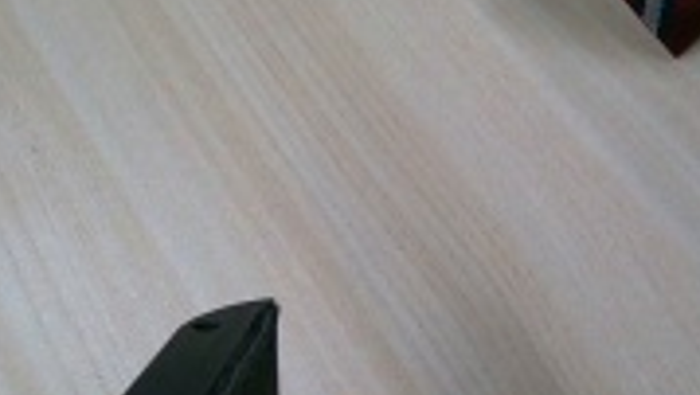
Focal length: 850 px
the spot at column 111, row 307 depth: 17.5cm
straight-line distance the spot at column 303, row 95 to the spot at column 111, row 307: 5.8cm
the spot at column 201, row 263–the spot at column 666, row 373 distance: 9.3cm
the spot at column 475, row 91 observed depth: 17.3cm
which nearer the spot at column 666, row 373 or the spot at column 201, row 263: The spot at column 666, row 373
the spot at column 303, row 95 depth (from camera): 18.2cm
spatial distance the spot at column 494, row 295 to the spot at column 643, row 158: 3.9cm
